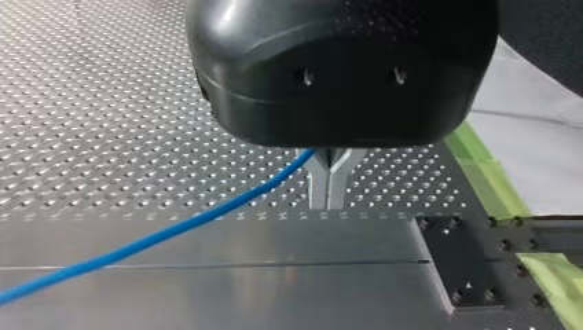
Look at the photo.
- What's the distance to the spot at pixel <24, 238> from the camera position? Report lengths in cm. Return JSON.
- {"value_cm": 34.2}
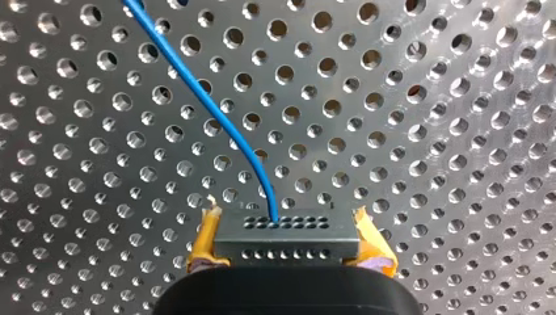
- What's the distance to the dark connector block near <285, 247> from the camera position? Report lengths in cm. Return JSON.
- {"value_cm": 11.2}
